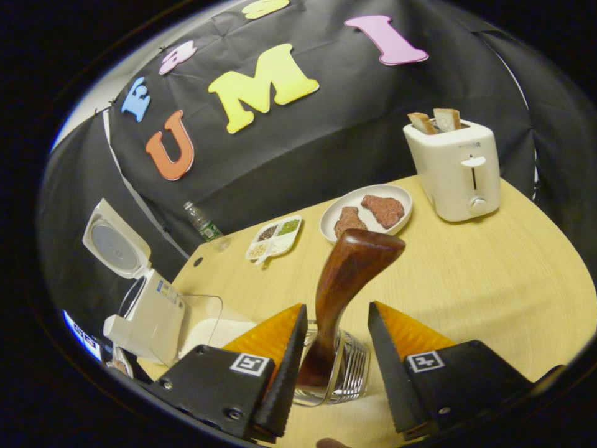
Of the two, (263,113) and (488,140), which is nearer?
(488,140)

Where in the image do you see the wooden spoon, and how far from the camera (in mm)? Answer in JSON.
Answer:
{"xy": [341, 292], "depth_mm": 89}

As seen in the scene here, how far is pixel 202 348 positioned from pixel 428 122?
38.9cm

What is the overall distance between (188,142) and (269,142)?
15.50 inches

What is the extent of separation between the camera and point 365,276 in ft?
0.268

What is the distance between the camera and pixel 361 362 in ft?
0.456

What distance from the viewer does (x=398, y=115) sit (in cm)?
44.6

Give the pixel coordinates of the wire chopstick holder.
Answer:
[338, 373]

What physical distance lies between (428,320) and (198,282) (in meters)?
0.639

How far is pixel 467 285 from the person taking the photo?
163mm

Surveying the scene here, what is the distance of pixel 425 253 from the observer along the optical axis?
0.803ft

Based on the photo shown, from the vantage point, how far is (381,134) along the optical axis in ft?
1.630

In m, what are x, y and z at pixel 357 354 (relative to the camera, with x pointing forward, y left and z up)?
(0.139, -0.047, -0.134)

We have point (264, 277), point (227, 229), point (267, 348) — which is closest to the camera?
point (267, 348)

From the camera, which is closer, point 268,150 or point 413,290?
point 413,290

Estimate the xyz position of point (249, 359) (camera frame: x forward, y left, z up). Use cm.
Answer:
(6.5, 2.5, -6.5)

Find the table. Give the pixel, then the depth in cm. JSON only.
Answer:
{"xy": [494, 280], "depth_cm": 14.0}

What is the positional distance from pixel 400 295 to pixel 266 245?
36.3 cm

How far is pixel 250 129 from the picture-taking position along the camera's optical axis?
0.605 meters

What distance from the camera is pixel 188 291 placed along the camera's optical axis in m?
0.566
